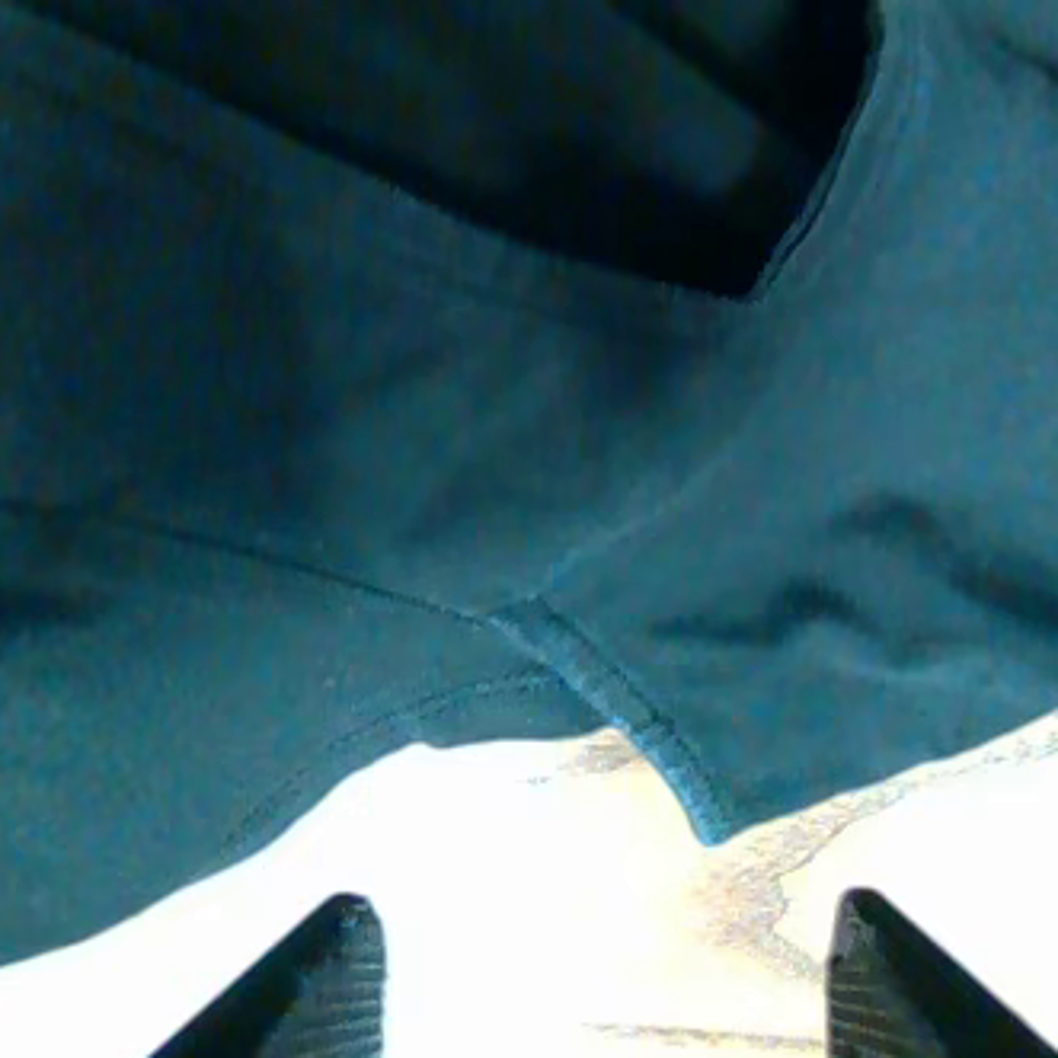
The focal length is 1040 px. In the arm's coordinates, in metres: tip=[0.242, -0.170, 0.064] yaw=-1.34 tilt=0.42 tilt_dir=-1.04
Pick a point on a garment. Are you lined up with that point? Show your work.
Garment: pixel (142, 477)
Spot straight below the gripper: (396, 654)
Error right in the picture: about -0.033 m
Error up in the picture: about 0.030 m
Picture right, in the arm's axes = (cos(yaw), sin(yaw)) = (cos(-1.34), sin(-1.34)) = (0.229, -0.973)
Picture up, in the arm's axes = (-sin(yaw), cos(yaw)) = (0.973, 0.229)
Move = error right * picture right + error up * picture up = -0.033 * (0.229, -0.973) + 0.030 * (0.973, 0.229) = (0.022, 0.039) m
Target = tip + move = (0.242, -0.170) + (0.022, 0.039) = (0.264, -0.131) m
Distance to move = sqrt(0.022^2 + 0.039^2) = 0.045 m
Lined up (within 0.02 m)? 0.045 >= 0.02, so no
